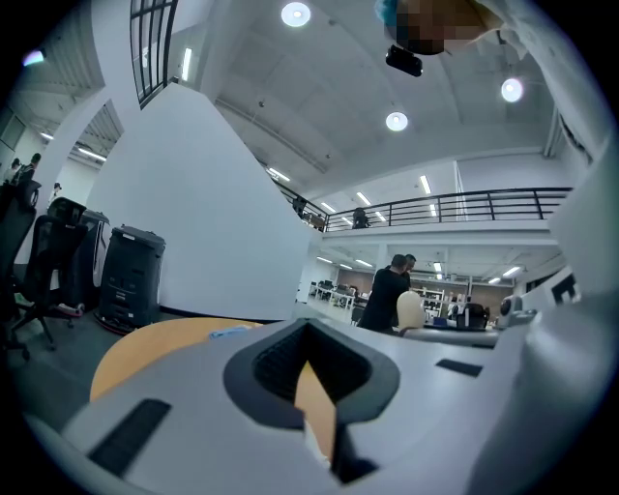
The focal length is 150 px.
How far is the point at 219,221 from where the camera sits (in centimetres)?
187.6

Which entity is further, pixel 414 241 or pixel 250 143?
pixel 250 143

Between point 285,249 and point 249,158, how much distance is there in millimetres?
1756

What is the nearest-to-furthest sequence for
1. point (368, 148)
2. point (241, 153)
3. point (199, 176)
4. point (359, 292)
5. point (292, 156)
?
point (199, 176) → point (241, 153) → point (368, 148) → point (292, 156) → point (359, 292)

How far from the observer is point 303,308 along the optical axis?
4549 mm

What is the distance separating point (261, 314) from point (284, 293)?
584 mm

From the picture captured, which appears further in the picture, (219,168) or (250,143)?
(250,143)

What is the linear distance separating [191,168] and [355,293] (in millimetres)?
6895

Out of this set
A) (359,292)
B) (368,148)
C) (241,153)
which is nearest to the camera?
(241,153)

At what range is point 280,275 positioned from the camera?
2.62 metres

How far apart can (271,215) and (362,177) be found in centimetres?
391.9

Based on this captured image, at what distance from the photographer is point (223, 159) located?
1845mm

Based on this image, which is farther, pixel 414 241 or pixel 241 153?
pixel 414 241

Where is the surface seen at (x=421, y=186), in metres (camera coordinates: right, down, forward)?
(4.478, -2.490, 4.775)

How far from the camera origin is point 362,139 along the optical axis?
4.15 metres

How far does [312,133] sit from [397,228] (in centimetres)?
423.5

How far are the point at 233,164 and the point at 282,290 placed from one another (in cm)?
234.0

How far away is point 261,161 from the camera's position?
5936 mm

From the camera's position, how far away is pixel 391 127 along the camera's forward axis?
2.50m

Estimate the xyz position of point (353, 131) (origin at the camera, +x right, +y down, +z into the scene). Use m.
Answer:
(1.436, -3.822, 3.951)

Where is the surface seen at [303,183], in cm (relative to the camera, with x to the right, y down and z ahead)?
(-33.9, -333.1, 712.4)

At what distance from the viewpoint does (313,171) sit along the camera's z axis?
6127 millimetres

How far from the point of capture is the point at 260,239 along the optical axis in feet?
7.68
